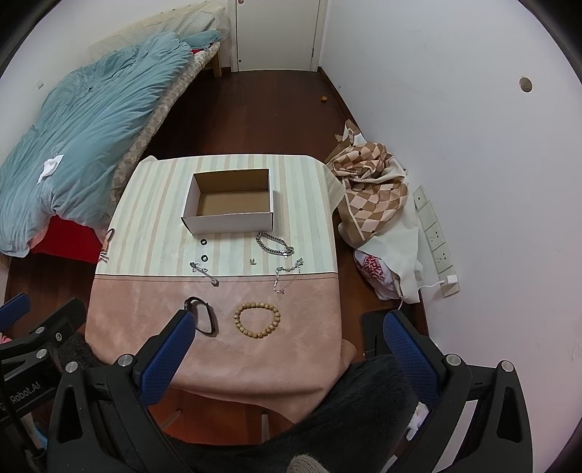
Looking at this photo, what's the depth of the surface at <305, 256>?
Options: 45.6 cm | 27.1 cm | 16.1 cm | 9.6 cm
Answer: 45.6 cm
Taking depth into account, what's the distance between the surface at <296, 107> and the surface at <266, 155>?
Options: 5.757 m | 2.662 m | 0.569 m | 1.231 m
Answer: 1.231 m
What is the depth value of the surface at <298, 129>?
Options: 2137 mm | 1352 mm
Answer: 1352 mm
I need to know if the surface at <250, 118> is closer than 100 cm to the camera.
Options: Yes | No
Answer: No
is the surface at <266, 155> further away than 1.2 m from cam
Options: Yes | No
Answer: No
